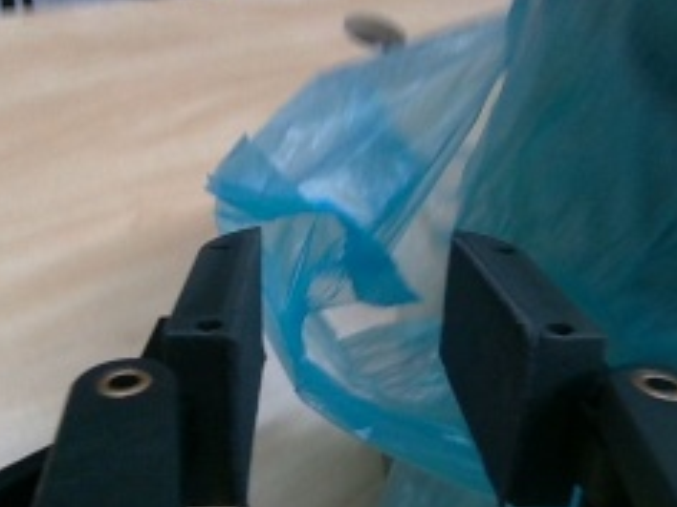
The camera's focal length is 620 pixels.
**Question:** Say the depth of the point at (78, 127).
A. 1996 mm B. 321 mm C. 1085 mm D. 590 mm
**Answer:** B

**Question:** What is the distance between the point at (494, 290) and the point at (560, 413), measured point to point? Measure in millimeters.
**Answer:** 19 mm

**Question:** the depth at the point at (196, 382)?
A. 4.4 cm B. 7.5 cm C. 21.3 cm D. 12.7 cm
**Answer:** B

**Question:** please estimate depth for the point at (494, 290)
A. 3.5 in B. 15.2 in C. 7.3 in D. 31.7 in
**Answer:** A

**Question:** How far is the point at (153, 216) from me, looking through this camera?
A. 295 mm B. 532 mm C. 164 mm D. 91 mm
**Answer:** A

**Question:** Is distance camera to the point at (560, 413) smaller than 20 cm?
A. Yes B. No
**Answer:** A

